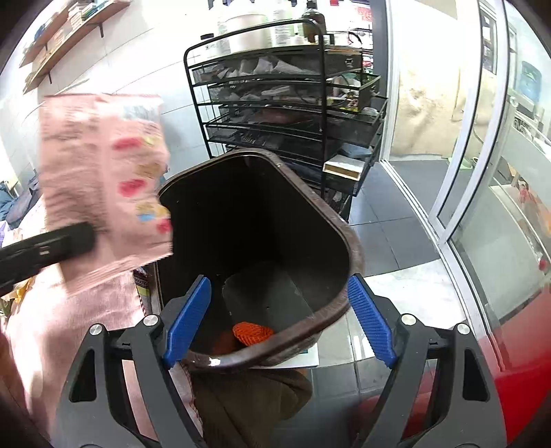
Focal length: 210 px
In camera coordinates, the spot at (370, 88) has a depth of 0.412m.
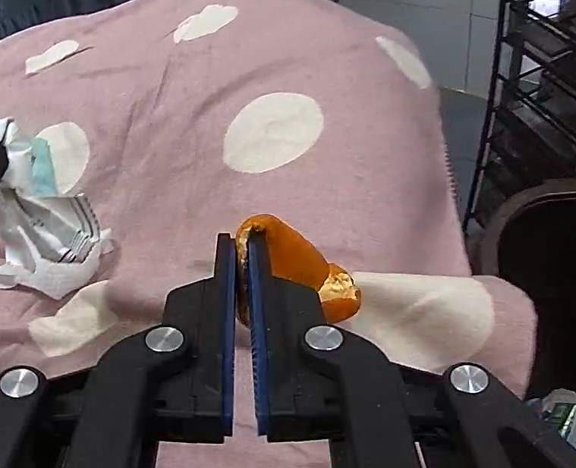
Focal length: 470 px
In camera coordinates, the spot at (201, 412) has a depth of 0.075m.
